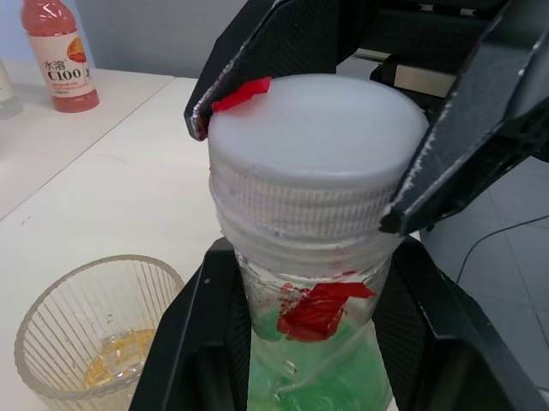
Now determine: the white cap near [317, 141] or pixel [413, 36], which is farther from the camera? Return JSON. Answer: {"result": "pixel [413, 36]"}
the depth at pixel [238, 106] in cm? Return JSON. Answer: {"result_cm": 6.2}
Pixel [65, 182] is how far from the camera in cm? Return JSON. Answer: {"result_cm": 37.0}
